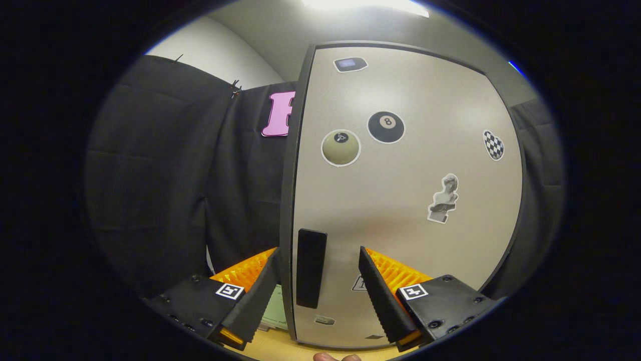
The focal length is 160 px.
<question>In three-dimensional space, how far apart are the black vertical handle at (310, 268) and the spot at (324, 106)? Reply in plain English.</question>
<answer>Straight line: 9.4 inches.</answer>
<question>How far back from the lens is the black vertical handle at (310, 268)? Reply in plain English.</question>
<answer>Close to 6.5 inches.</answer>
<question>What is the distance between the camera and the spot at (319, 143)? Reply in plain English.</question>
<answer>Close to 7.7 inches.</answer>
